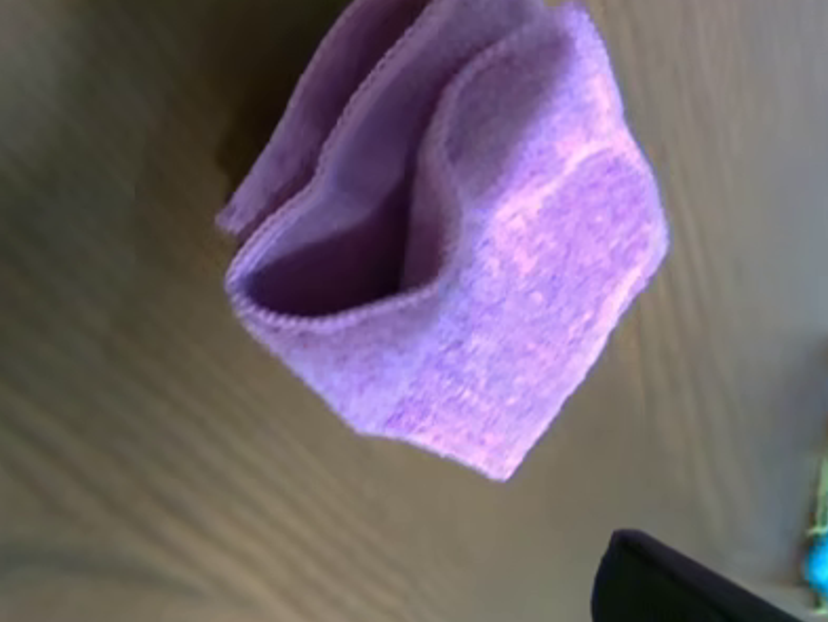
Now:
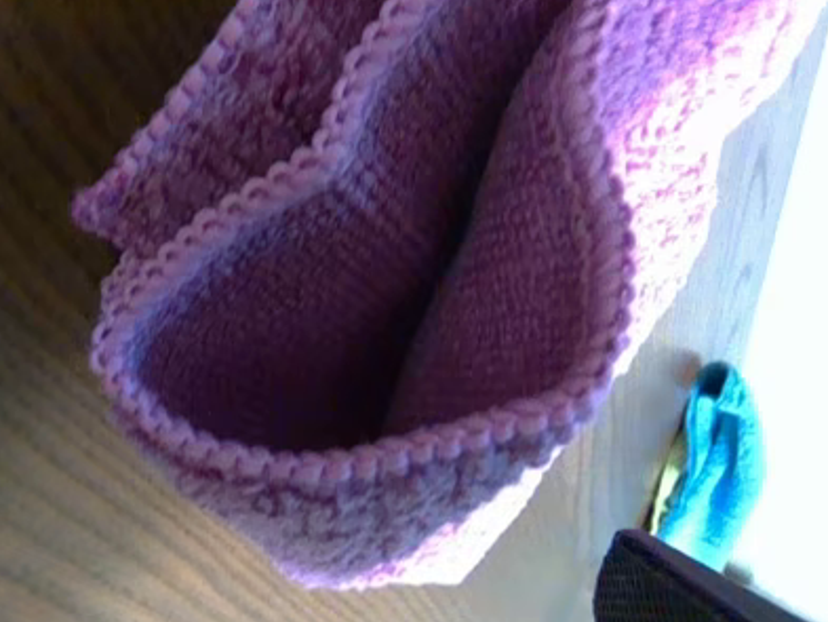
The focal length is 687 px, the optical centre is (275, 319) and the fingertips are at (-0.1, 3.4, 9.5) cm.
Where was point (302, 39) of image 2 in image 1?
[311, 137]
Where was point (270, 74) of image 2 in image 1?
[295, 156]
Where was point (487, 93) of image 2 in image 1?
[404, 158]
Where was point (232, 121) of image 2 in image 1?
[283, 178]
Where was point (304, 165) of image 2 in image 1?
[309, 192]
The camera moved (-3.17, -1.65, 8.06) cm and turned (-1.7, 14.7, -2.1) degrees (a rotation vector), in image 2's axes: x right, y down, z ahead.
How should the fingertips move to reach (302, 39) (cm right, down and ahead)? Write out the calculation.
Match in image 1: (311, 137)
Lens distortion: small
With the camera's turn undone = (311, 137) rotated by (1.7, -14.7, 2.1) degrees = (140, 109)
Parallax in x = 140 - 302 = -162 px
Pixels from centre = 140 - 275 = -135 px
Depth = (focal length × move right - pixels from centre × move ahead) / parallax = (687 × (-3.17) - (-135) × 8.06) / (-162) = (-2177.79 - (-1088.1)) / (-162) = -1089.69 / (-162) = 6.7 cm
Right of the camera = (x - centre x) × depth / focal length = (302 - 275) × 6.7 / 687 = 0.3 cm
Down from the camera = (y - centre y) × depth / focal length = (39 - 319) × 6.7 / 687 = -2.7 cm
Offset = (right, down, depth) - fingertips = (0.3, -2.7, 6.7) - (-0.1, 3.4, 9.5) = (0.4, -6.1, -2.8) cm
Between the fingers? no
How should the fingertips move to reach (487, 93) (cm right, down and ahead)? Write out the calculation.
Match in image 1: (404, 158)
Lens distortion: small
With the camera's turn undone = (404, 158) rotated by (1.7, -14.7, 2.1) degrees = (233, 141)
Parallax in x = 233 - 487 = -254 px
Pixels from centre = 233 - 275 = -42 px
Depth = (focal length × move right - pixels from centre × move ahead) / parallax = (687 × (-3.17) - (-42) × 8.06) / (-254) = (-2177.79 - (-338.52)) / (-254) = -1839.27 / (-254) = 7.2 cm
Right of the camera = (x - centre x) × depth / focal length = (487 - 275) × 7.2 / 687 = 2.2 cm
Down from the camera = (y - centre y) × depth / focal length = (93 - 319) × 7.2 / 687 = -2.4 cm
Offset = (right, down, depth) - fingertips = (2.2, -2.4, 7.2) - (-0.1, 3.4, 9.5) = (2.3, -5.8, -2.3) cm
Between the fingers? no
